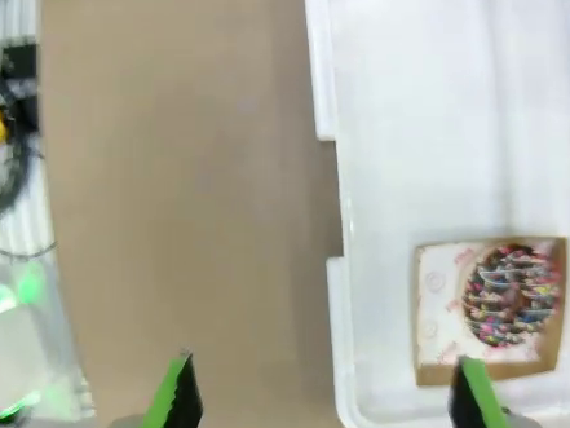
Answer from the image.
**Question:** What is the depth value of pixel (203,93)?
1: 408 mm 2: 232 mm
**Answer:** 1

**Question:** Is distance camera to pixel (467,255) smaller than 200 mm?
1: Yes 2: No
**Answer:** 2

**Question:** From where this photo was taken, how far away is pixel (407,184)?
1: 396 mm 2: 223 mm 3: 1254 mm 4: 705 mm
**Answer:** 1

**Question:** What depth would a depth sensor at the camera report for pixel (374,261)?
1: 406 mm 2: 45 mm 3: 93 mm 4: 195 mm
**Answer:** 1

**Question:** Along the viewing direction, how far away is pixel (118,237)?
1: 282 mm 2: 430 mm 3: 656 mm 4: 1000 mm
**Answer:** 2

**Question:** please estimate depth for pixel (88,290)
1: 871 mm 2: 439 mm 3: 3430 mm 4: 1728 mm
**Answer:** 2

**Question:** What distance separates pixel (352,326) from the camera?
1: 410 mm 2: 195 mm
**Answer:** 1

